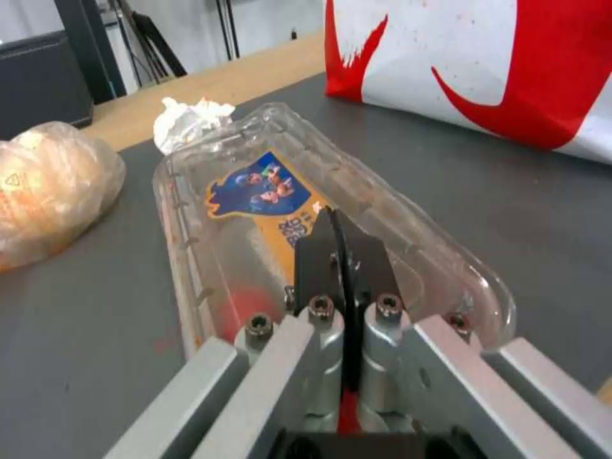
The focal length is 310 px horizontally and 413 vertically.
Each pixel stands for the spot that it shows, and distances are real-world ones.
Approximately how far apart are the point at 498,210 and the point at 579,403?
144mm

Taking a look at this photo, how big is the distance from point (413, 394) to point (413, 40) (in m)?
0.207

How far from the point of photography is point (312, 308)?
95 mm

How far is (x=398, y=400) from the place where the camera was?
0.096m

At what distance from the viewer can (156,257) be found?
212mm

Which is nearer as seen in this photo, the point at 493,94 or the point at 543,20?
the point at 543,20

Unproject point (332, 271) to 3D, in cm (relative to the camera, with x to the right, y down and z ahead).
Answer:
(1.0, 1.1, 11.2)

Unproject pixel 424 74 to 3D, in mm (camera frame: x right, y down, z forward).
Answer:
(93, -92, 242)

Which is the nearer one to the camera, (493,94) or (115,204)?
(493,94)

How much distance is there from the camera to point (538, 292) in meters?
0.149

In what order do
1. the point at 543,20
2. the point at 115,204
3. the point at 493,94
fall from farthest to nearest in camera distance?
the point at 115,204 → the point at 493,94 → the point at 543,20

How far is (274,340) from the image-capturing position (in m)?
0.080

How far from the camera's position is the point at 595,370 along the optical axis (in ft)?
0.397

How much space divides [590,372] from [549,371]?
0.240ft

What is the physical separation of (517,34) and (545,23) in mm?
13

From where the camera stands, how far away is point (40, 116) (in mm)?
437

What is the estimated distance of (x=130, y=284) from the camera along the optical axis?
198 mm

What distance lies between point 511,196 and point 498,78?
5.8 centimetres

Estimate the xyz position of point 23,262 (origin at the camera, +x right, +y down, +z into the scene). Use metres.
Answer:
(-0.202, 0.017, 0.219)

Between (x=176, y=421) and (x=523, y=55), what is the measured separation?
226mm

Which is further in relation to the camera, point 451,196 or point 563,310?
point 451,196

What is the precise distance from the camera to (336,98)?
36.7 centimetres

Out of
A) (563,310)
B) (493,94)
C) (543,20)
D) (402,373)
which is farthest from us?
(493,94)
